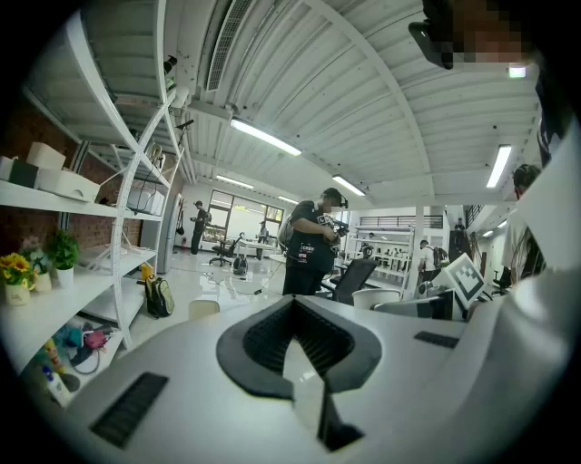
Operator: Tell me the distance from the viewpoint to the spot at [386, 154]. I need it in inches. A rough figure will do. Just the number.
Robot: 81
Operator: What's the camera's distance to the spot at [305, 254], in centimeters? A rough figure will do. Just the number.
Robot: 111
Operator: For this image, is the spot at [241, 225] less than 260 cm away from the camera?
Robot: No.
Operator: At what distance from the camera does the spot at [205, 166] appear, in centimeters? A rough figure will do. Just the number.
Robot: 368
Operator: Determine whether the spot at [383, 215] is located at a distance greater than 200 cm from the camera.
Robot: Yes.
